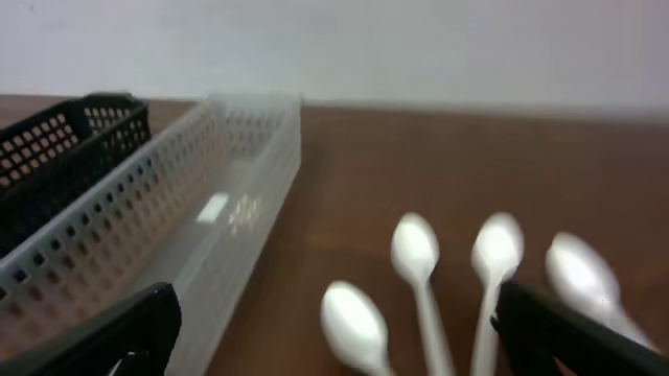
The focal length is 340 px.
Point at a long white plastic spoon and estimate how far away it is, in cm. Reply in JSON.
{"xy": [351, 319], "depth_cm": 25.2}
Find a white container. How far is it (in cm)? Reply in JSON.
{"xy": [170, 222], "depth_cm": 35.0}
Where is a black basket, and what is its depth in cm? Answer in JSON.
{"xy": [38, 144], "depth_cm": 39.3}
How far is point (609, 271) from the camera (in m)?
0.288
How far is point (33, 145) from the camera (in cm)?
39.1
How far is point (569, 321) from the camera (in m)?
0.069
